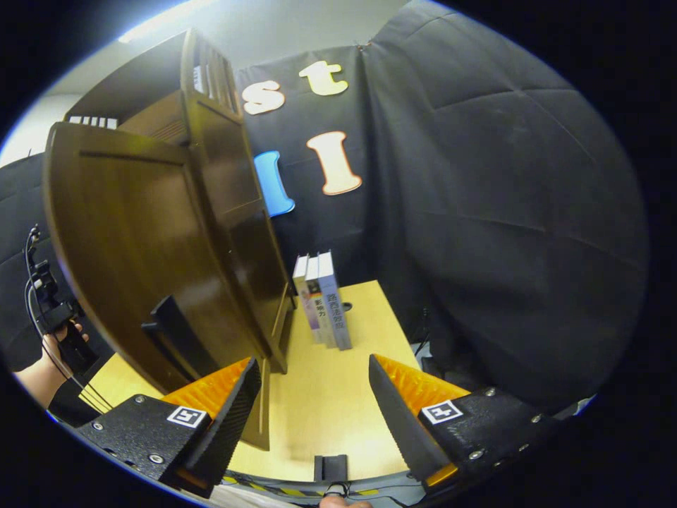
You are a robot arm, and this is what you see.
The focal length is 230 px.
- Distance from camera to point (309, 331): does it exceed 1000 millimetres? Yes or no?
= no
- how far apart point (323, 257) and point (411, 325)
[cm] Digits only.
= 73.6
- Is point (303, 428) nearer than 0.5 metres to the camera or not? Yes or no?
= yes
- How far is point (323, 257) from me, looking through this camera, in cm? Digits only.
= 56.3
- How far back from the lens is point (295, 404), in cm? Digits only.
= 36.7
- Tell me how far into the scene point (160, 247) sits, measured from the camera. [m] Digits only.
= 0.182
